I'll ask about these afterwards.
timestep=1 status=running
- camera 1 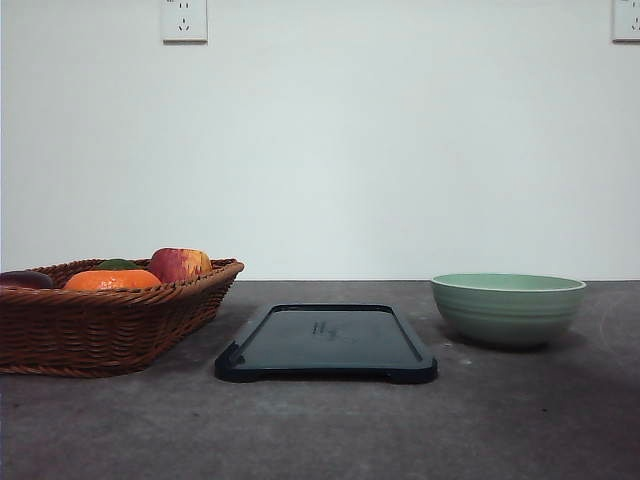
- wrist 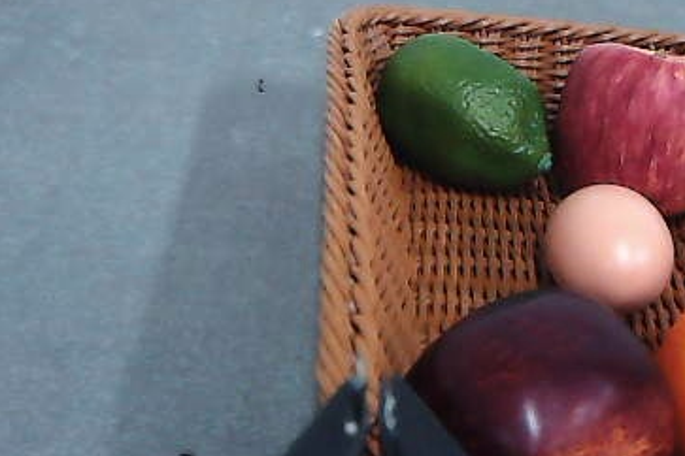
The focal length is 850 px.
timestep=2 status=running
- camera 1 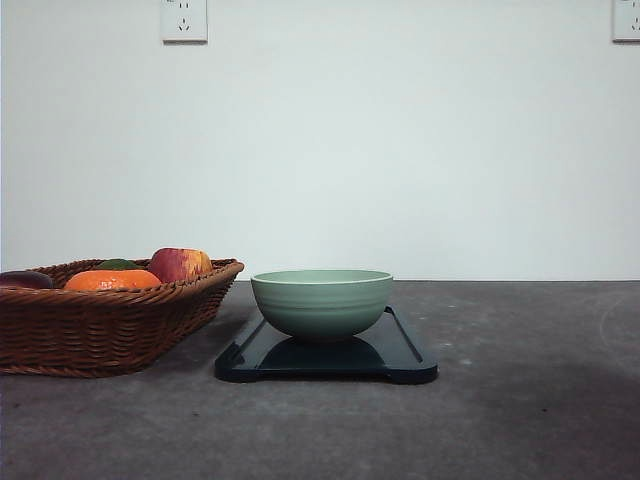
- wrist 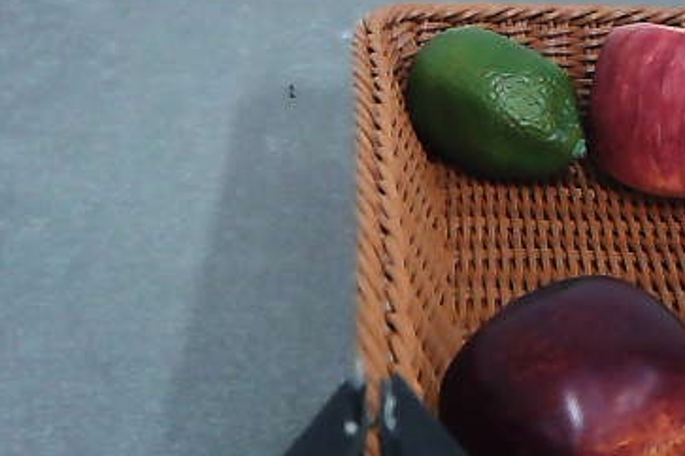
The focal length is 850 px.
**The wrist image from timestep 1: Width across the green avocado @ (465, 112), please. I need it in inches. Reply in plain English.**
roughly 2 inches

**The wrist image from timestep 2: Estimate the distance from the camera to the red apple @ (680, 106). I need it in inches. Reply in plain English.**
Around 13 inches.

